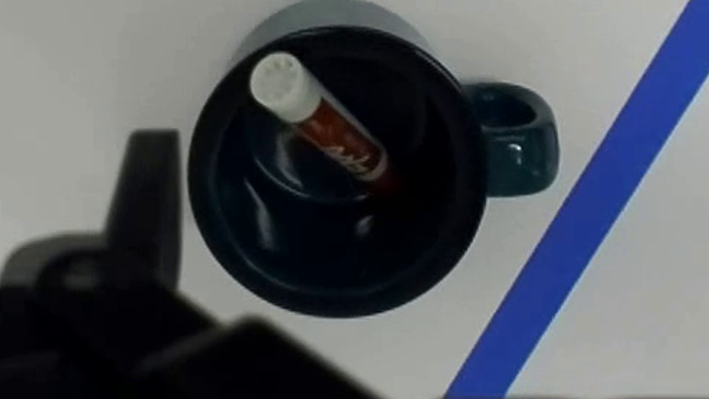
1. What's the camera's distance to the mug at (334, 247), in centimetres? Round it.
The range from the camera to the mug at (334, 247) is 39 cm.
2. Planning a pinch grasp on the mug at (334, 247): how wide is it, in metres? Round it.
The width across the mug at (334, 247) works out to 0.10 m.
